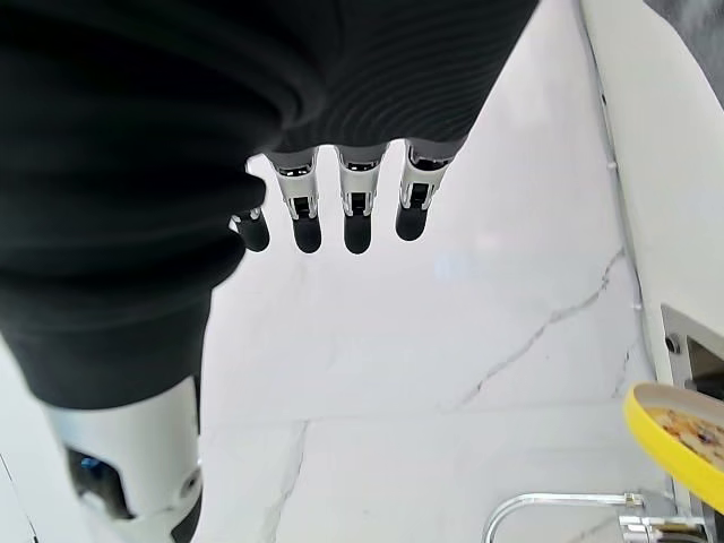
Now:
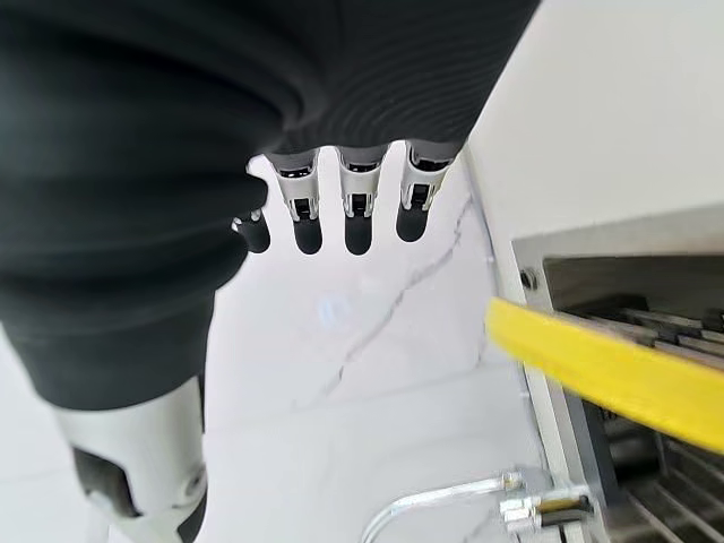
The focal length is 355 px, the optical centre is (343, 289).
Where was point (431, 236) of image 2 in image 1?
[574, 279]
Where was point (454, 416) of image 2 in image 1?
[586, 439]
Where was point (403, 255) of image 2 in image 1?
[543, 292]
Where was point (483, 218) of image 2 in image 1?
[635, 268]
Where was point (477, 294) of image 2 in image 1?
[622, 336]
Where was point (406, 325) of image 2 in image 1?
[545, 355]
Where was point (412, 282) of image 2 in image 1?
[554, 319]
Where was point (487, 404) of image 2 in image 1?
[621, 434]
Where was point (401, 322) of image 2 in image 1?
[540, 352]
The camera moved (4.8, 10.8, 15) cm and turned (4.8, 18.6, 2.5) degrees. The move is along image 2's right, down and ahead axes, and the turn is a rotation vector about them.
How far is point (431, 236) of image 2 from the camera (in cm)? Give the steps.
In image 1: (574, 279)
Lens distortion: small
With the camera's turn undone = (574, 279) rotated by (-4.8, -18.6, -2.5) degrees = (435, 302)
Parallax in y = 302 - 236 = 66 px
Pixels from centre = 302 - 289 = 13 px
Depth = (focal length * move down - pixels from centre * move ahead) / parallax = (355 * 10.8 - 13 * 15) / 66 = (3834 - 195) / 66 = 3639 / 66 = 55.1 cm
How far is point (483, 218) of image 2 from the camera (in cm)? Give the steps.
In image 1: (635, 268)
Lens distortion: small
With the camera's turn undone = (635, 268) rotated by (-4.8, -18.6, -2.5) degrees = (477, 291)
Parallax in y = 291 - 218 = 73 px
Pixels from centre = 291 - 289 = 2 px
Depth = (focal length * move down - pixels from centre * move ahead) / parallax = (355 * 10.8 - 2 * 15) / 73 = (3834 - 30) / 73 = 3804 / 73 = 52.1 cm
